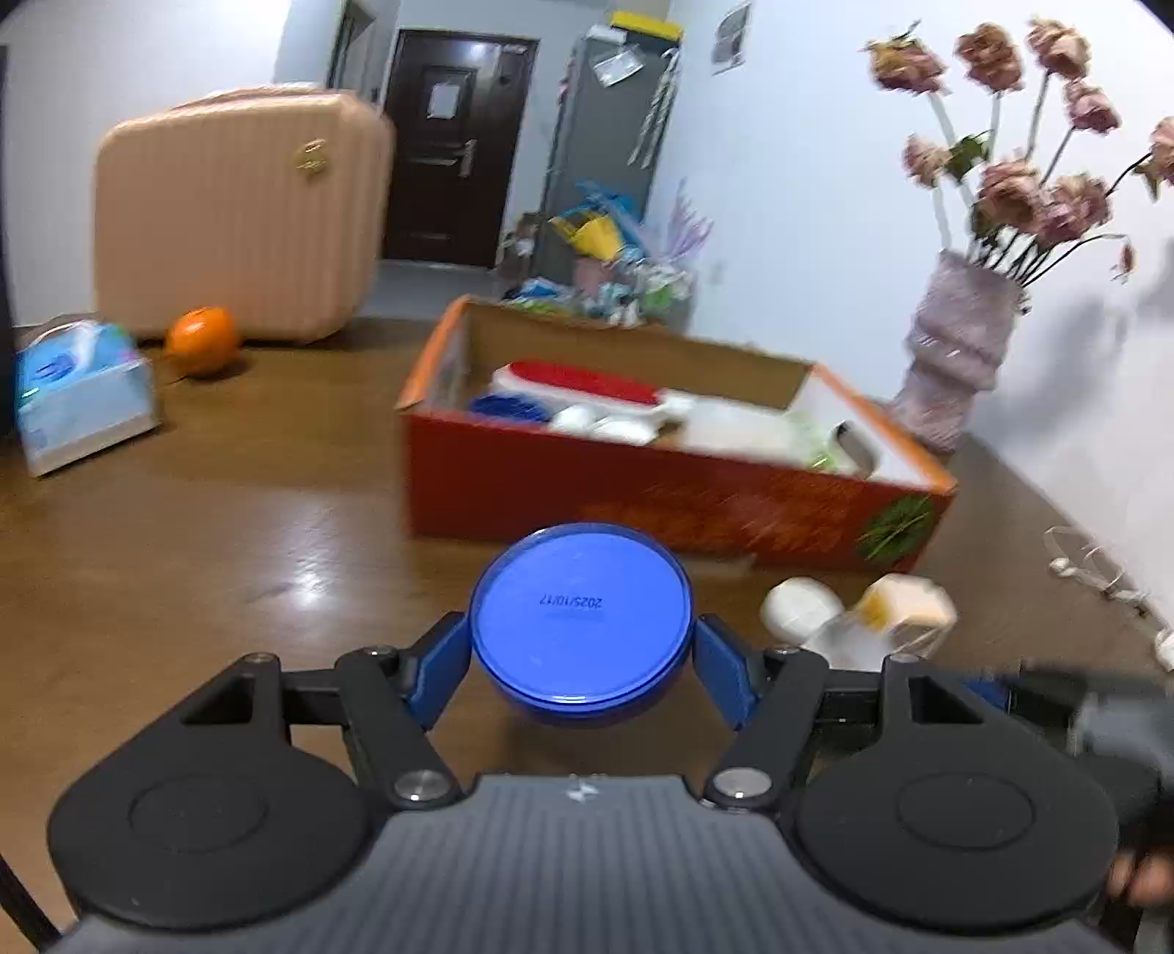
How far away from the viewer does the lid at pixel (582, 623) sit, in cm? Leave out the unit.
14.0
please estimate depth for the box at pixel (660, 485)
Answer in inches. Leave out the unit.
10.3
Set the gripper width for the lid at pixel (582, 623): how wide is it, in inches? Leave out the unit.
2.3
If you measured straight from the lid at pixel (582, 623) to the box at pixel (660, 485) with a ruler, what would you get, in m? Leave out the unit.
0.133
